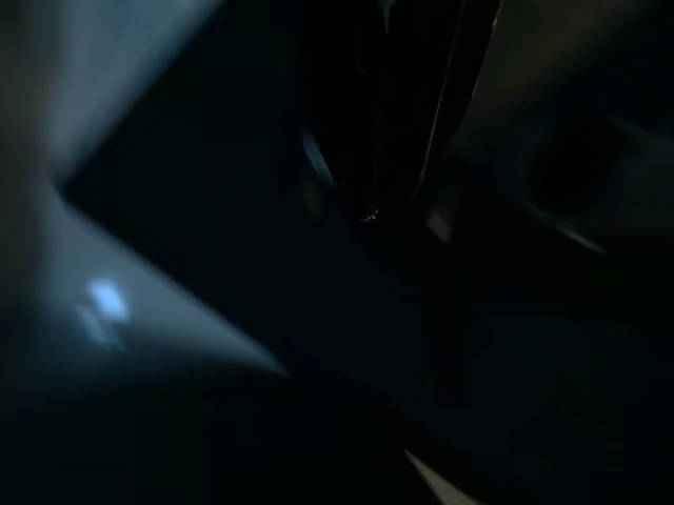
The camera sees the spot at [376, 167] at a depth of nine centimetres.
A string stretched from the spot at [448, 51] to the spot at [376, 167] would measure three centimetres.
Relative to the camera, the spot at [448, 51] sits at a depth of seven centimetres.
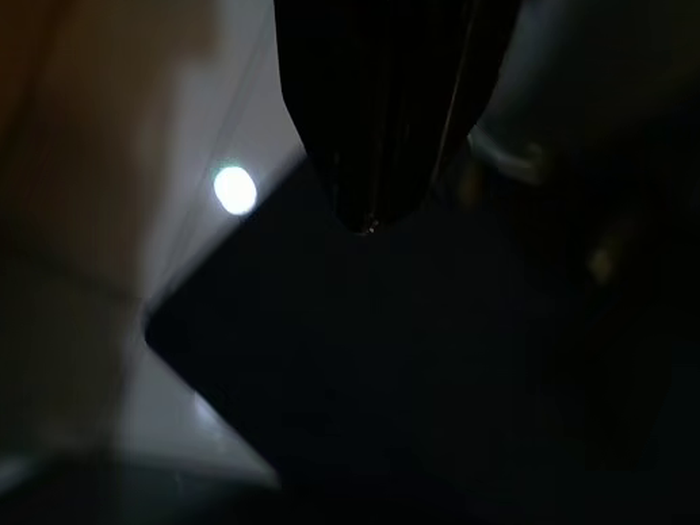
The camera sees the spot at [172, 238] at a depth of sixty-nine centimetres.
A string stretched from the spot at [183, 188] to the spot at [221, 169] would measure six centimetres.
Relative to the camera, the spot at [10, 474] sits at a depth of seventy-four centimetres.
